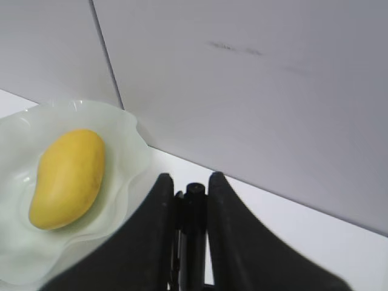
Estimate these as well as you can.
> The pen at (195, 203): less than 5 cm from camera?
No.
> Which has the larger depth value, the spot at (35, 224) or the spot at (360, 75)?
It would be the spot at (35, 224).
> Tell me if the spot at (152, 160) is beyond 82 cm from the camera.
No.
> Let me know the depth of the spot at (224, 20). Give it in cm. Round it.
The spot at (224, 20) sits about 22 cm away.
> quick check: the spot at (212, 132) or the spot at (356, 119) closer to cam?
Should be the spot at (356, 119).
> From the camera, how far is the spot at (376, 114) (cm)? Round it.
Looks like 21 cm.
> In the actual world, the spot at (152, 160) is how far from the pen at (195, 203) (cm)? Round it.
They're about 27 cm apart.
